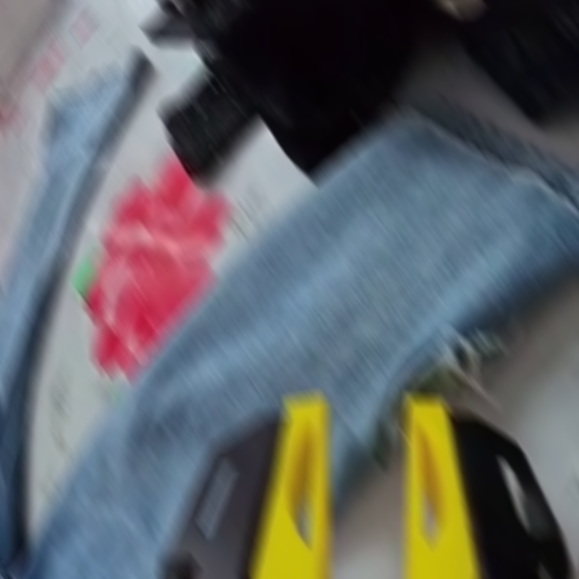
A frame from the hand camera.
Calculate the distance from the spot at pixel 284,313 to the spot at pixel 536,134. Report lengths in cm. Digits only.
16
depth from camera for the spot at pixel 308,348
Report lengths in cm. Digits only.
19
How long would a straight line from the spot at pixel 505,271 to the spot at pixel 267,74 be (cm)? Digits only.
20
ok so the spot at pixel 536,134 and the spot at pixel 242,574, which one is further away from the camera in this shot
spot at pixel 536,134
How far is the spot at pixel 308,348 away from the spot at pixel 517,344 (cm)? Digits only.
10
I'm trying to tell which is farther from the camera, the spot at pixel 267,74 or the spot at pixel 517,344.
spot at pixel 267,74
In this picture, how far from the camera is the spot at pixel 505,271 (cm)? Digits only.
15
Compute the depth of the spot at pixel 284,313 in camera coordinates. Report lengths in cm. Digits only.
20
